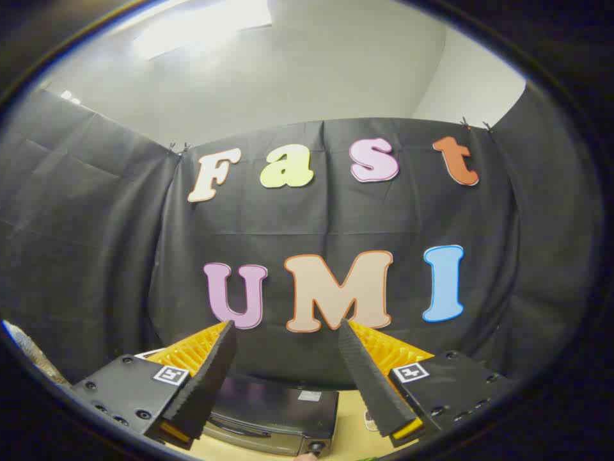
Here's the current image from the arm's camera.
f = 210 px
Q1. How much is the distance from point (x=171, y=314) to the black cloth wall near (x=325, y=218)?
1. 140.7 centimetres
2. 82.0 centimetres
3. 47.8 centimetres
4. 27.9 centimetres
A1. 2.

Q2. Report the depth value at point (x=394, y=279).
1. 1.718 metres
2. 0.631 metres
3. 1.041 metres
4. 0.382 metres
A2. 2.

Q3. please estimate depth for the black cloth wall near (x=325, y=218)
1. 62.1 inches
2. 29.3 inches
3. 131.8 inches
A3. 2.

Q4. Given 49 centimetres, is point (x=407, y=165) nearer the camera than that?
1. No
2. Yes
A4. 1.

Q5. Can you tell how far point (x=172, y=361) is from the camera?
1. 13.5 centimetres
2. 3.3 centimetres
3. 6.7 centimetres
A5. 3.

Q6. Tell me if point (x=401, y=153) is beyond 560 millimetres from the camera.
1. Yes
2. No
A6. 1.

